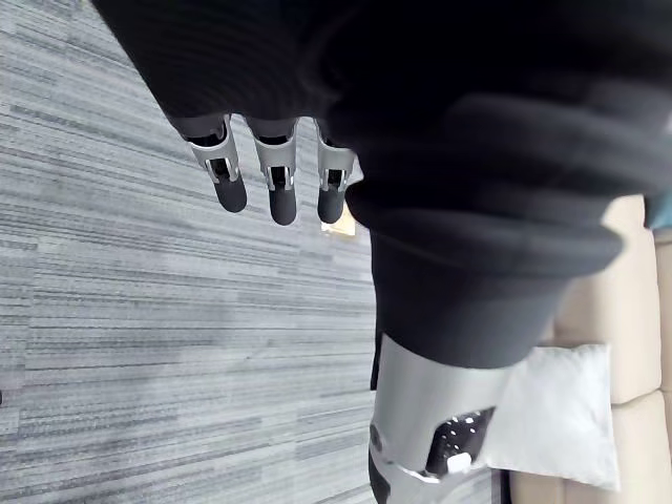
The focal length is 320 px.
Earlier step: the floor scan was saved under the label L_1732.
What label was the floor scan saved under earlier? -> The floor scan was saved under the label L_1732.
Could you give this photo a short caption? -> A robot's hand reaches out over a grey carpet beside a beige sofa.
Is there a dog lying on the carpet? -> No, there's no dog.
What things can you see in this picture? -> A black and silver robot hand and wrist, a grey carpet, a beige sofa, a white cushion and a small yellowish item on the floor.
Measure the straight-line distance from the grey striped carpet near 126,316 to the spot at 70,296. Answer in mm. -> 77
